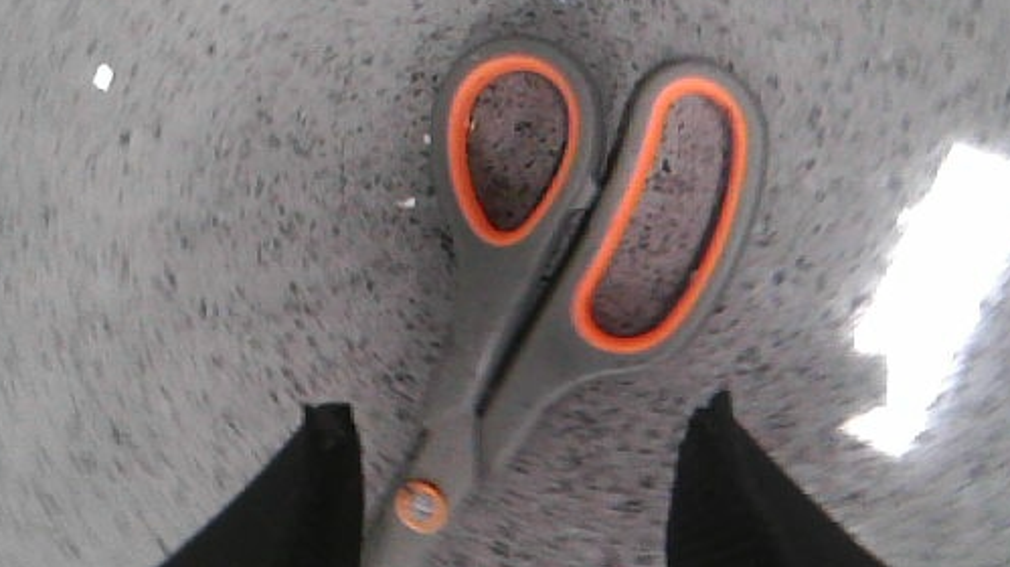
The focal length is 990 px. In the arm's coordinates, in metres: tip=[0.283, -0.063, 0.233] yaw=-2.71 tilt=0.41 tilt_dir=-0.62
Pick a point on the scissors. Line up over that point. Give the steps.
Scissors: pixel (527, 341)
Spot straight below the gripper: (610, 345)
Gap right in the image ≈ -0.019 m
Gap up in the image ≈ 0.000 m
Image right, in the arm's axes = (cos(yaw), sin(yaw)) = (cos(-2.71), sin(-2.71)) = (-0.908, -0.418)
Image up, in the arm's axes = (-sin(yaw), cos(yaw)) = (0.418, -0.908)
Move = gap right · image right + gap up · image up = -0.019 · (-0.908, -0.418) + 0.000 · (0.418, -0.908) = (0.017, 0.008) m
Target = tip + move = (0.283, -0.063) + (0.017, 0.008) = (0.300, -0.055) m
Length of the move = √(0.017² + 0.008²) = 0.019 m
Lined up already (within 0.02 m)? 0.019 < 0.02, so yes
